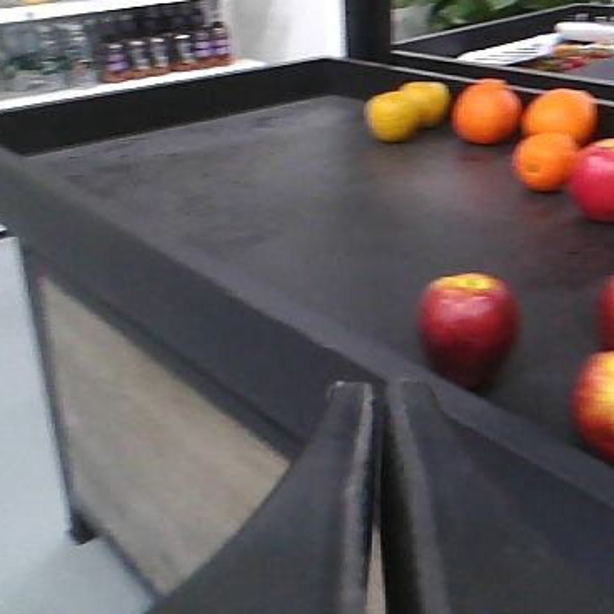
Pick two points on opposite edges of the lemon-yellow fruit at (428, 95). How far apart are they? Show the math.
Real span ≈ 7.2 cm
Edge pixels: (419, 82), (444, 119)
Span in the image = sqrt((444 - 419)^2 + (119 - 82)^2) = 45 px
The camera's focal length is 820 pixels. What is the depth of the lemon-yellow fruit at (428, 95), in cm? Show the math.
Distance from the camera = focal length * real span / span in the image = 820 * 7.2 / 45 = 131.2 cm
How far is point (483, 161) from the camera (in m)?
1.160
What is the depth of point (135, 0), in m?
3.006
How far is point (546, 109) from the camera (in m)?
1.134
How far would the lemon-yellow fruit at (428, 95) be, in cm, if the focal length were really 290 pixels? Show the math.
Distance from the camera = focal length * real span / span in the image = 290 * 7.2 / 45 = 46.4 cm
